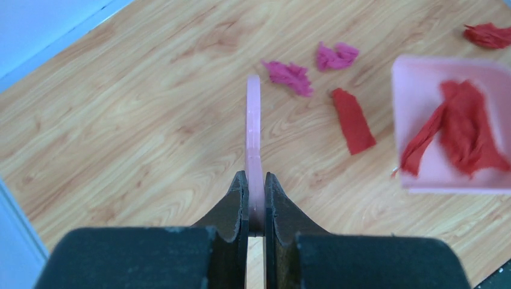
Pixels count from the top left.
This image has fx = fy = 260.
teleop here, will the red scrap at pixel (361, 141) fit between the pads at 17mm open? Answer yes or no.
no

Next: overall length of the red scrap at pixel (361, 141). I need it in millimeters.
108mm

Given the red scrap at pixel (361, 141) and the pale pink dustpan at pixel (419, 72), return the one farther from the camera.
the red scrap

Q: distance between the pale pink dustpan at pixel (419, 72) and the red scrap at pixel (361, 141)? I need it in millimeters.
151mm

